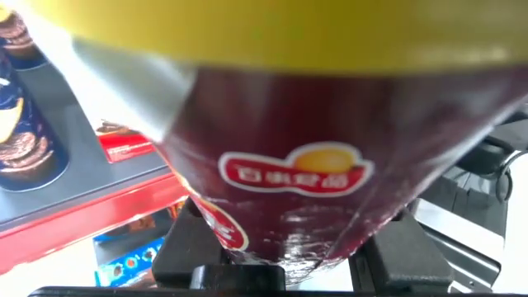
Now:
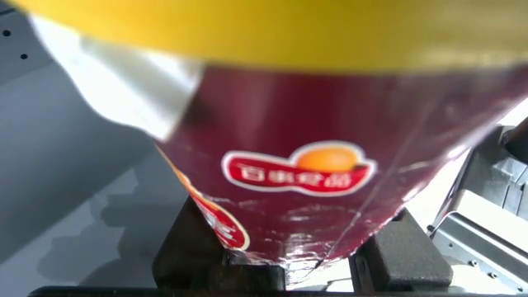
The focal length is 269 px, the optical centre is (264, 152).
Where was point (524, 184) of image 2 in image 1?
out of view
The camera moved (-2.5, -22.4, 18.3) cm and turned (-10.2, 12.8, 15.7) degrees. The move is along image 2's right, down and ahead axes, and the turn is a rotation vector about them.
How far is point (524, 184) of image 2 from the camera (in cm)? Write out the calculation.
Match in image 1: out of view, so can't triangulate
Depth by eye ≈ 42.2 cm
